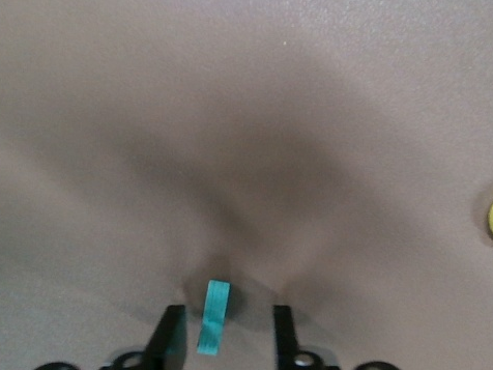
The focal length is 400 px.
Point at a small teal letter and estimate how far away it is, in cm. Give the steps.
Pixel: (214, 317)
Endpoints: (207, 355), (219, 281)
Span in pixels = √((219 − 207)² + (355 − 281)²) = 75 px
True span ≈ 2.8 cm
Distance from the camera = focal length × true span ÷ span in pixels = 400 × 2.8 ÷ 75 = 14.9 cm
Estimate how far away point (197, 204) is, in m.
0.145
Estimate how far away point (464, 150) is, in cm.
13.3
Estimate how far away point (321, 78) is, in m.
0.128
